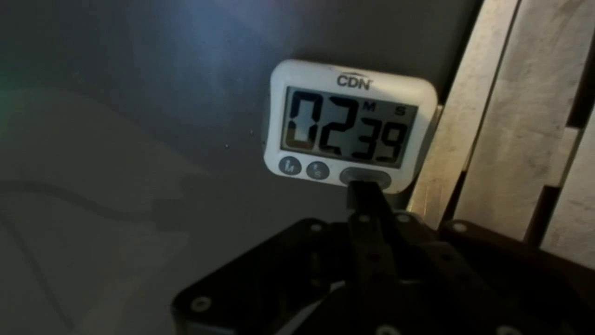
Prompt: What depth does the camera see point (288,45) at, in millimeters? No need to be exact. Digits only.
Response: 178

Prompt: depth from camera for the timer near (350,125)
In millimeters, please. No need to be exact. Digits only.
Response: 168

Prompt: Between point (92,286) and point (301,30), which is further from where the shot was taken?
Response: point (92,286)

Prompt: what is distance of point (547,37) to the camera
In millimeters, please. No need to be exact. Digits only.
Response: 155

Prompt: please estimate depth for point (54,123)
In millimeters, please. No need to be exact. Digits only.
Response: 217

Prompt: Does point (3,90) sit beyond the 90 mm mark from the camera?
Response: yes

